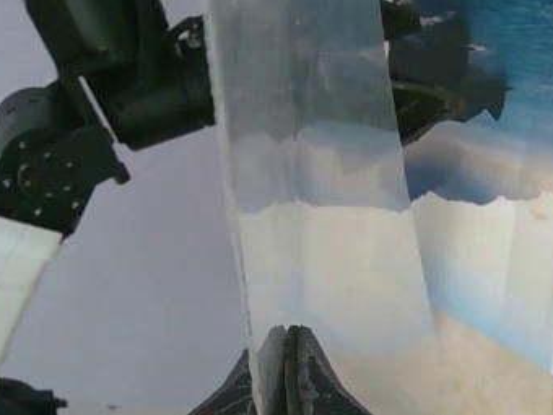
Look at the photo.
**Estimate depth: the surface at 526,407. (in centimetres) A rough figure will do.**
About 54cm

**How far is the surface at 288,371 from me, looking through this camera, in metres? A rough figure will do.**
About 0.11m

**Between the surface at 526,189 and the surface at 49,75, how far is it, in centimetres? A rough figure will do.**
About 54cm

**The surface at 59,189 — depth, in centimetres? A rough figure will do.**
About 42cm

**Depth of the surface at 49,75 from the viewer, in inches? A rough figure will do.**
About 32in

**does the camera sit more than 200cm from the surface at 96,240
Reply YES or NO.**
NO

